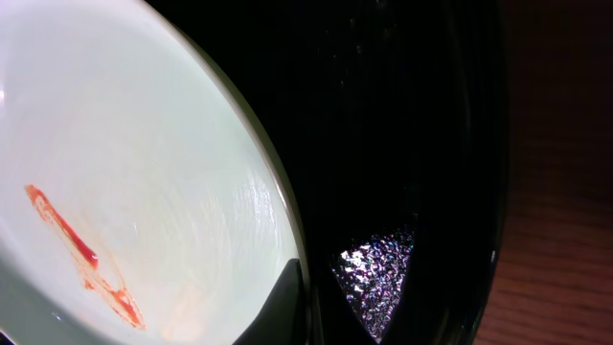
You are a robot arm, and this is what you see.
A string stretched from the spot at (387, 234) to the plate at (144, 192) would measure 87mm.
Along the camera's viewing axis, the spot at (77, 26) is 97mm out.
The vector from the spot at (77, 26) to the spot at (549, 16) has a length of 130mm.
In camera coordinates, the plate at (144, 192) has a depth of 113mm.
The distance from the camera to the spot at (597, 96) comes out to 71mm.
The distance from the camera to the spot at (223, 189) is 103mm.
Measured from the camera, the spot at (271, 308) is 64mm away.
